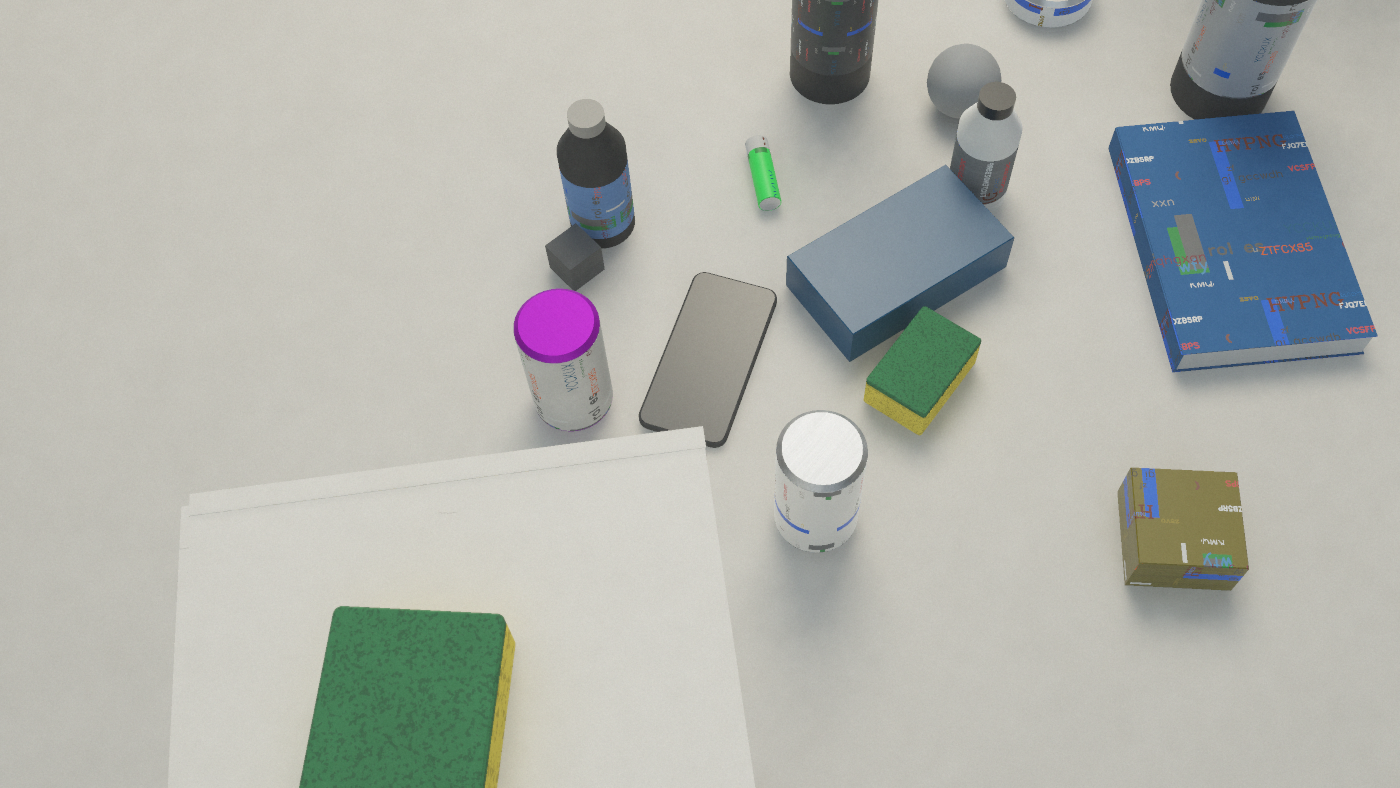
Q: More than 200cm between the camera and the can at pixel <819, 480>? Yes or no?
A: no
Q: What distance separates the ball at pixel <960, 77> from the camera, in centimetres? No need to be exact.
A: approximately 125cm
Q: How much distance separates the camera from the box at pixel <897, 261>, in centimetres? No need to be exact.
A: approximately 117cm
